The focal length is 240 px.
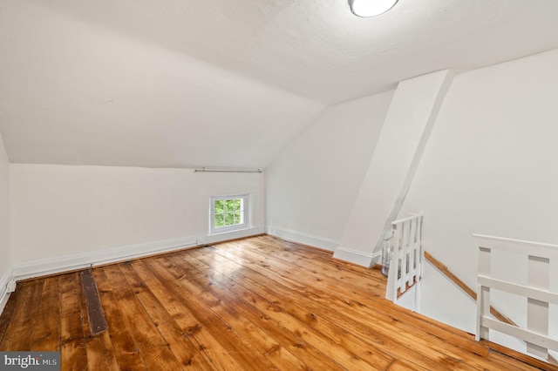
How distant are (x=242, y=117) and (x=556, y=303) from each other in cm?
300

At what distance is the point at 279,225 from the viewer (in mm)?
4281

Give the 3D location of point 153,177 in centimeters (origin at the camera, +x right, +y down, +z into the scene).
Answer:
(-174, -11, 332)

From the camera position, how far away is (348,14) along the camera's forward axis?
1482mm

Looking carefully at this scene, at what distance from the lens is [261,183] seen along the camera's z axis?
14.9 ft

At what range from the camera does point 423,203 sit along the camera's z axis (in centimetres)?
266

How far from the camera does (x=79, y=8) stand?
1.41 m

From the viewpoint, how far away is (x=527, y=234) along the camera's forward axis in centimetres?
203

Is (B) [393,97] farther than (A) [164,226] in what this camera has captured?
No

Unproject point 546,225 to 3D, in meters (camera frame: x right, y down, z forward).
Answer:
(2.16, 0.33, 1.95)

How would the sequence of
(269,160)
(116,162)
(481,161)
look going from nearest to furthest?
(481,161), (116,162), (269,160)

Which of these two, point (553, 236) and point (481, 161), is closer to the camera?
point (553, 236)

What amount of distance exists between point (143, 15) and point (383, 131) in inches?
94.4

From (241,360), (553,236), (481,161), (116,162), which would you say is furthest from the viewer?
(116,162)

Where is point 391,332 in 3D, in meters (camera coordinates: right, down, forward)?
(0.78, 1.03, 1.68)

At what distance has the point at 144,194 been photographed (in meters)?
3.25

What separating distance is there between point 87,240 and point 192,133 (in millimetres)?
1763

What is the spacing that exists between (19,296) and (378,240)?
11.9ft

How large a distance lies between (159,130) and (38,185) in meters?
1.39

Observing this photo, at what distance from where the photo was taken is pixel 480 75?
2.25 metres

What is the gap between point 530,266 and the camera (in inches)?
58.0

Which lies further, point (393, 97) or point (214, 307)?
point (393, 97)

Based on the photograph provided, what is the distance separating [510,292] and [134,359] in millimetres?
2330
